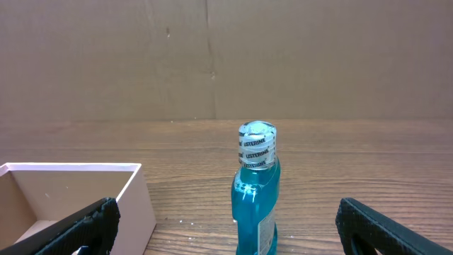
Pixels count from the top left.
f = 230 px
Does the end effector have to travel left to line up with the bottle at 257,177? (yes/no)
No
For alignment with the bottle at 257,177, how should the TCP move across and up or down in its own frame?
Right: 2.6 cm, then down: 4.3 cm
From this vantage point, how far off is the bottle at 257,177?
18.5 cm
